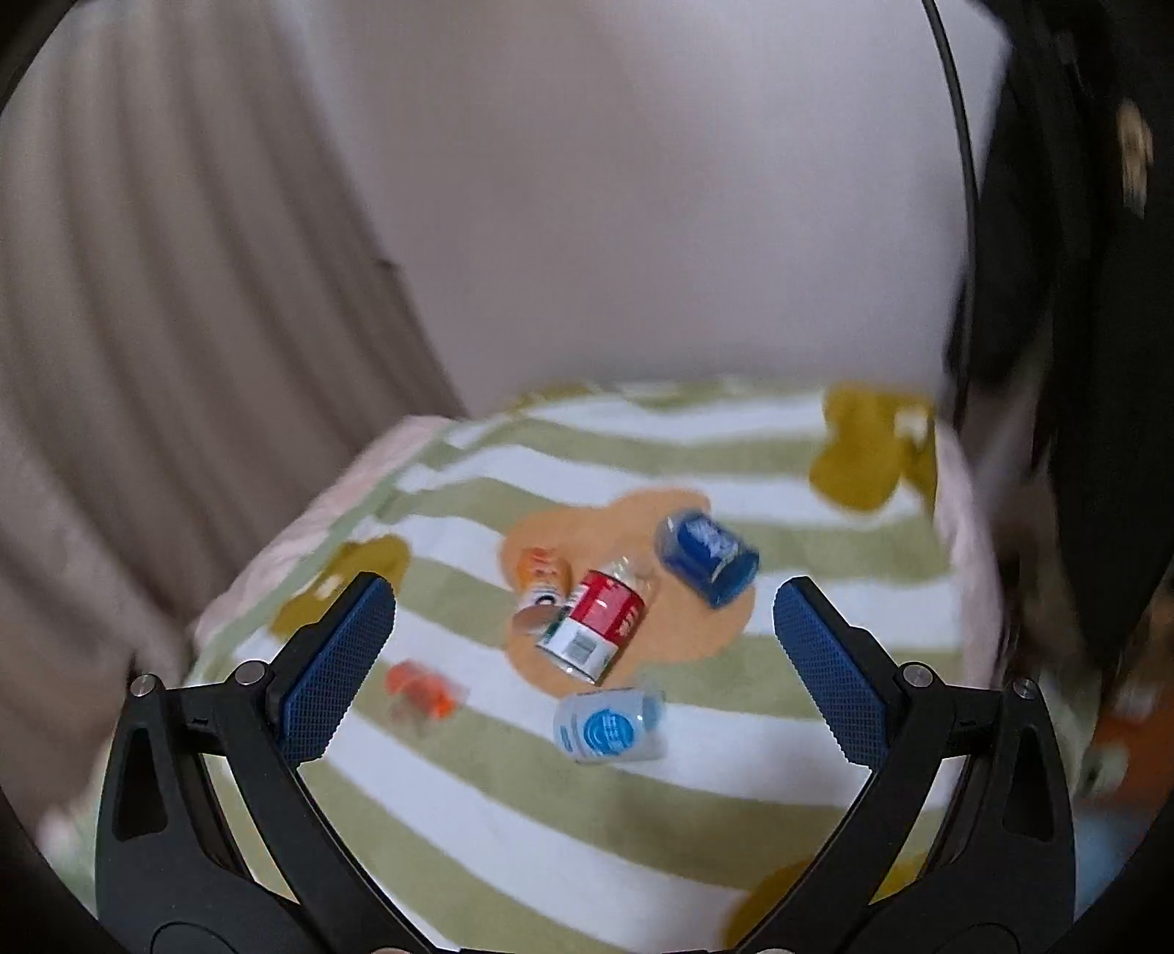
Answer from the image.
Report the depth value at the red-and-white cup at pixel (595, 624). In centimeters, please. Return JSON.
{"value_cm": 36.0}
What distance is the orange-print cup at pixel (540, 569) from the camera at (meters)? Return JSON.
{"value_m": 0.434}
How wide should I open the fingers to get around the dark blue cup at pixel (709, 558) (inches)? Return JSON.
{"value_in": 2.4}
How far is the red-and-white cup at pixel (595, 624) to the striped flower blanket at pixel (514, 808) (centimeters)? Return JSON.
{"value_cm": 17.6}
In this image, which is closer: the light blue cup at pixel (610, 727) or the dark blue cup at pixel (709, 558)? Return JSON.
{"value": "light blue cup"}
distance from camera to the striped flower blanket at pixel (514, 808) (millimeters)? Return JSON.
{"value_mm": 276}
